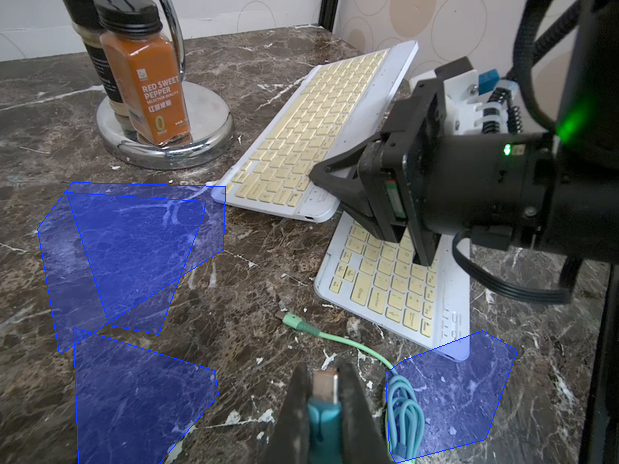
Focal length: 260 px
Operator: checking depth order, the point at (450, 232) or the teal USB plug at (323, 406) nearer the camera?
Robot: The teal USB plug at (323, 406).
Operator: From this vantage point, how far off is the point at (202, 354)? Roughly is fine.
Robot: Roughly 20 centimeters.
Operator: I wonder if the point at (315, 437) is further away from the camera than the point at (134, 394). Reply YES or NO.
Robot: NO.
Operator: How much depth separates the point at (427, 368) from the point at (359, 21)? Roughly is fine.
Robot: Roughly 42 centimeters.
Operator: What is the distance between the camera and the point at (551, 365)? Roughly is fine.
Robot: Roughly 23 centimeters.
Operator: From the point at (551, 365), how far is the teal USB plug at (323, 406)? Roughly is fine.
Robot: Roughly 29 centimeters.
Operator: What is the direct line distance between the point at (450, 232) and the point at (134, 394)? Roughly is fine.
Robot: Roughly 22 centimeters.
